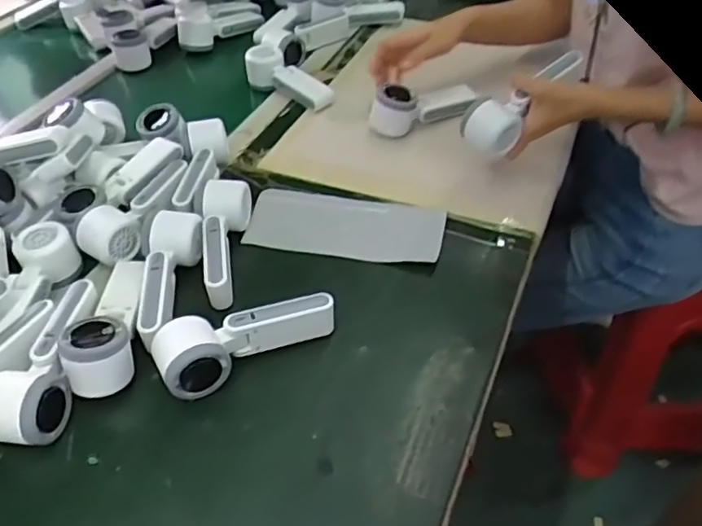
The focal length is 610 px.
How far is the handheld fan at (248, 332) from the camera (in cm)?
57.2
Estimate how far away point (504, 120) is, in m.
0.695
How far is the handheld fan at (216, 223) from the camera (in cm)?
66.1
